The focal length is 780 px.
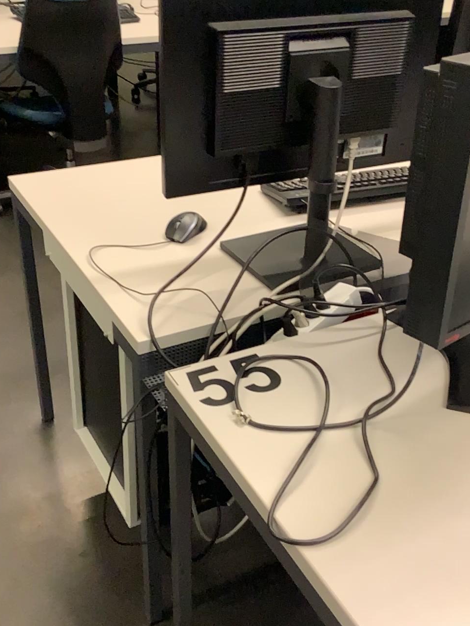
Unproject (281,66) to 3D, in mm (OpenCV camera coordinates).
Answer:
(82, -439, 1379)

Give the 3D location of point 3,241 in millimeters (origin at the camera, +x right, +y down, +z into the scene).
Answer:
(-953, -293, 3225)

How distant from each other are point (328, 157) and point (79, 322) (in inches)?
26.4

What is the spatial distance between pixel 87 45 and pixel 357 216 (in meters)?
1.71

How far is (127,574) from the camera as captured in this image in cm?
178

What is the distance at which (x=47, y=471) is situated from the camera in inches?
81.1

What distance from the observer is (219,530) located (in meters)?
1.61

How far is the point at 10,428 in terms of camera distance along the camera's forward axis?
7.23ft

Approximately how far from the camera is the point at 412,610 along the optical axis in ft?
2.76

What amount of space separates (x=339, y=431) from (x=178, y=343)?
0.35 meters

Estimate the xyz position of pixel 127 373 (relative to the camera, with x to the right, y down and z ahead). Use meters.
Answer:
(-0.21, 0.12, 1.52)

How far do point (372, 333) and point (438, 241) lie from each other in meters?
0.40

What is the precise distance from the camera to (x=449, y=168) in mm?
903

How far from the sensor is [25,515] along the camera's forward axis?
1.92m

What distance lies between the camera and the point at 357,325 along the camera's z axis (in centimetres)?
135

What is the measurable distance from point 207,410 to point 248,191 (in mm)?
845

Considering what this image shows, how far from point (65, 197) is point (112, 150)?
1.60 metres

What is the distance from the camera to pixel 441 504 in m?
0.99
